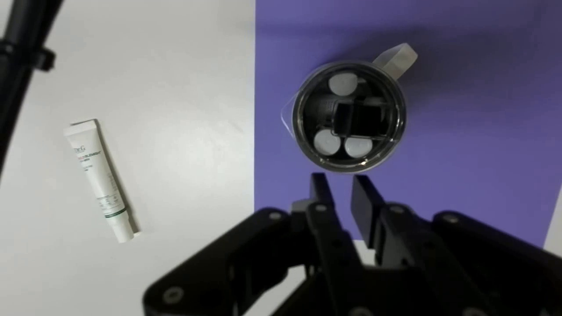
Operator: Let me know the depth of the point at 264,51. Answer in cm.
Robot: The depth is 32.2 cm.
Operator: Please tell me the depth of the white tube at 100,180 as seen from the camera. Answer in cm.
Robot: That's 35.8 cm.
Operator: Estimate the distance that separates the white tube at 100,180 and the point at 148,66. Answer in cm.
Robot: 13.7 cm
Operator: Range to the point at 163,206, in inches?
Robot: The point at 163,206 sits about 15.0 in away.
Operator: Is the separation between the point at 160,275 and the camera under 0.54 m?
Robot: Yes.
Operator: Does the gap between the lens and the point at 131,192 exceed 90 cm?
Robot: No.
